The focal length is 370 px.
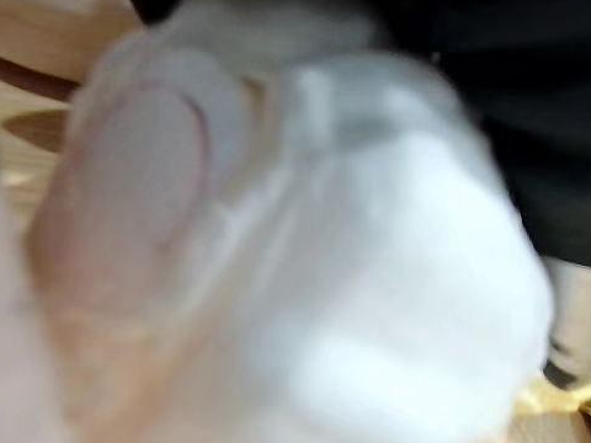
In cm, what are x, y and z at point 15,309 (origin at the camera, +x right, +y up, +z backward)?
(-5.1, -1.6, -7.0)

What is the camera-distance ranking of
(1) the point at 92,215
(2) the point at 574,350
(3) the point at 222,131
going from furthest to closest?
(2) the point at 574,350, (3) the point at 222,131, (1) the point at 92,215

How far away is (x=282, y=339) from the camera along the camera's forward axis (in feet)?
0.212

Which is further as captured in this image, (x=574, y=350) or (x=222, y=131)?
(x=574, y=350)

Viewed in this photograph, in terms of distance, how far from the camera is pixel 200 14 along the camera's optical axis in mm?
67

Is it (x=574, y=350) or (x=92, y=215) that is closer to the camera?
(x=92, y=215)

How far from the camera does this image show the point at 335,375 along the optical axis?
6.6cm

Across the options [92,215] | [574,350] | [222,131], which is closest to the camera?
[92,215]

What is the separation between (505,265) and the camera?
0.067 metres

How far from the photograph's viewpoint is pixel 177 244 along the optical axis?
37mm

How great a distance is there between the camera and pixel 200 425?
0.069 metres

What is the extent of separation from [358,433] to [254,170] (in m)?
0.053

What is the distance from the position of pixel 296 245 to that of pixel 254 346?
0.019 meters

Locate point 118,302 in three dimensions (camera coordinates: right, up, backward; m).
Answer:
(-0.034, -0.016, -0.073)

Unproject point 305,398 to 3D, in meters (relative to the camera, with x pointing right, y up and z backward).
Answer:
(0.002, -0.032, -0.065)

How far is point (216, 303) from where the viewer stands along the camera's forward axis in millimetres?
67

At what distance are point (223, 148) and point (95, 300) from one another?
5.2 centimetres

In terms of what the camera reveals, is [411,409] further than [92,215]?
Yes

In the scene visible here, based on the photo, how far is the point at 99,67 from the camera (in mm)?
45

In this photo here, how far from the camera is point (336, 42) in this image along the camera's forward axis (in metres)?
0.064

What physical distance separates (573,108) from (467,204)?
1.9 centimetres

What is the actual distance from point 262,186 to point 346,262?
20mm
